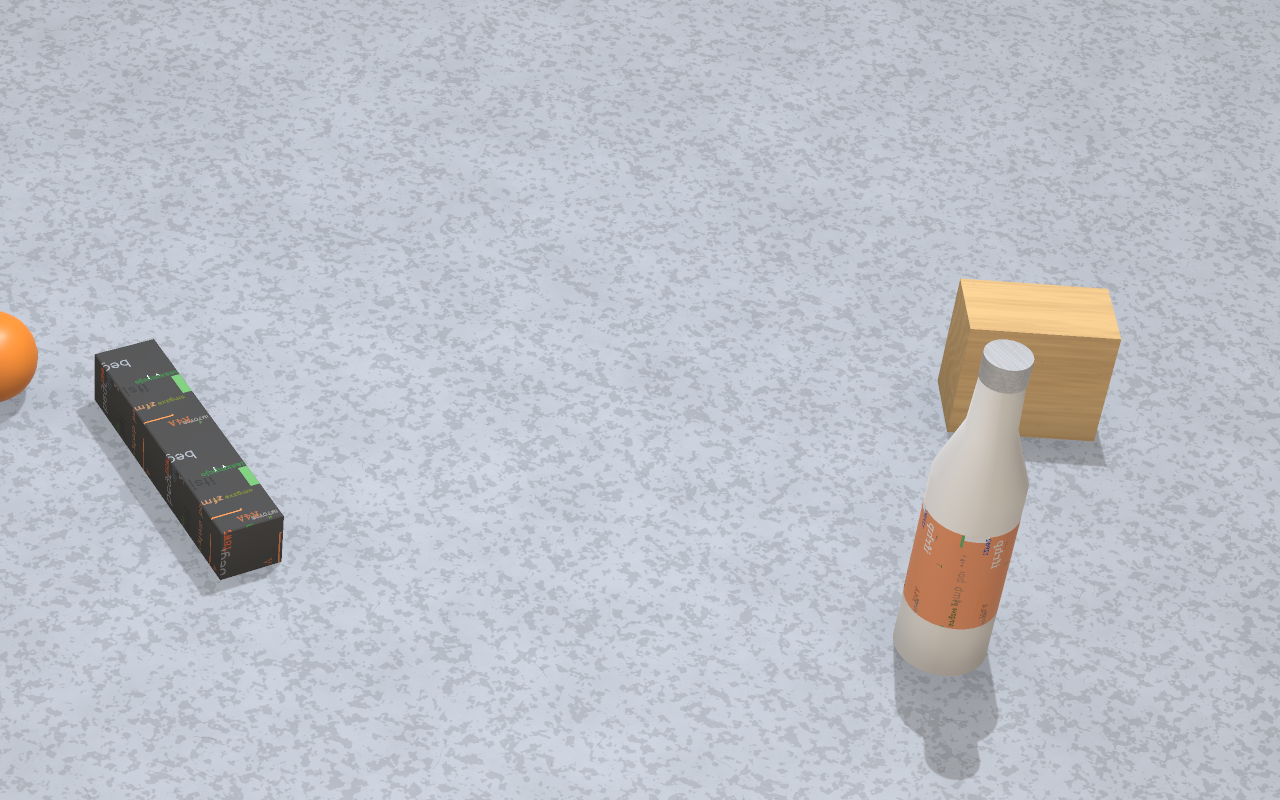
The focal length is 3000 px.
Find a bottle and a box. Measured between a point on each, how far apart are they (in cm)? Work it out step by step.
Bottle: at (968, 524), depth ≈ 179.5 cm
Box: at (188, 459), depth ≈ 189.0 cm
Offset across the image ≈ 48.3 cm
Depth offset = 189.0 - 179.5 = 9.5 cm
Total distance = √(offset across the image² + depth offset²) = √(48.3² + 9.5²) = 49.2 cm
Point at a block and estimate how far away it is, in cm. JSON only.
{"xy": [1057, 342], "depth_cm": 202.0}
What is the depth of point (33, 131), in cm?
222.2
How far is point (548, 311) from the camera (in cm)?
212.1
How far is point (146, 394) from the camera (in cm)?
193.6
